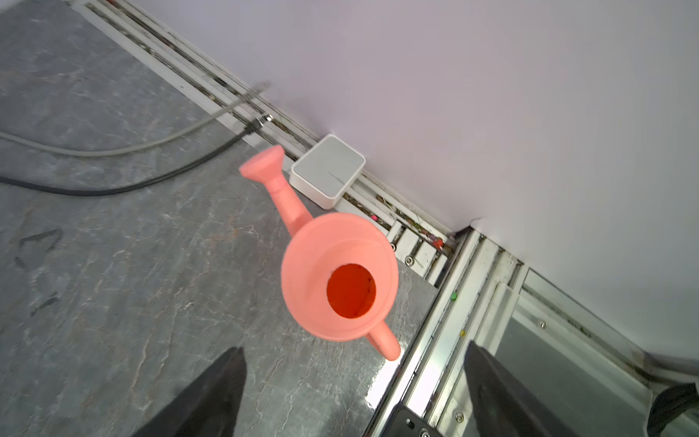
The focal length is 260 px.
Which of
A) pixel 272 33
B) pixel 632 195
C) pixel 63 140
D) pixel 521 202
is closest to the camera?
pixel 632 195

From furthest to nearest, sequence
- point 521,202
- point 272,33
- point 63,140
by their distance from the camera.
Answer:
point 63,140
point 272,33
point 521,202

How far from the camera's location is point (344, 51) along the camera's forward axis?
0.851 feet

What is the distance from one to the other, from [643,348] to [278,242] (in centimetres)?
49.6

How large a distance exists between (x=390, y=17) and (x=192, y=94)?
1.033ft

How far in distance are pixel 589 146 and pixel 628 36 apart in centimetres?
7.6

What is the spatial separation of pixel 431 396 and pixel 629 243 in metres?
0.25

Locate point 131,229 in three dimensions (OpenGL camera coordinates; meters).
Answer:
(-0.257, -0.012, -0.314)

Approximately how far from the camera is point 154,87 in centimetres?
36.5

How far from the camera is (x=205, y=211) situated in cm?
32.8

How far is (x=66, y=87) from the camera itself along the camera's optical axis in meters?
0.35

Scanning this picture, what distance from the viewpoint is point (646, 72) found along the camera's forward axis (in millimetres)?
142

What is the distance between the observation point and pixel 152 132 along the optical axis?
347 mm

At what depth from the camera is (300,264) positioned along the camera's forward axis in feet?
0.67

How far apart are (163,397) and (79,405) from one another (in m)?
0.08

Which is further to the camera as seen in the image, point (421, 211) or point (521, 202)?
point (421, 211)

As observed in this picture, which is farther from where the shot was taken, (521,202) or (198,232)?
(198,232)

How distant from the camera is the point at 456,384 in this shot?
0.30m

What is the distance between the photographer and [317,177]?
0.34 metres

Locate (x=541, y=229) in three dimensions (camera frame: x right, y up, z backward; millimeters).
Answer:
(218, -12, -288)

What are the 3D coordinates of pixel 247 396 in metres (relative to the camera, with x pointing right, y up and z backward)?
(-0.108, -0.177, -0.282)

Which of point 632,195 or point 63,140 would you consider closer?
point 632,195

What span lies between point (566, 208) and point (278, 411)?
35.0cm
